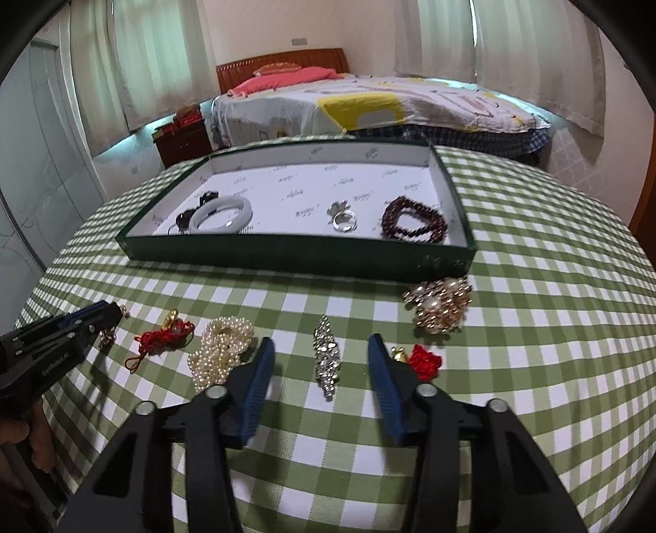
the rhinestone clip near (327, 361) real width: 1.4 cm
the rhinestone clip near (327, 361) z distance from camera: 12.5 cm
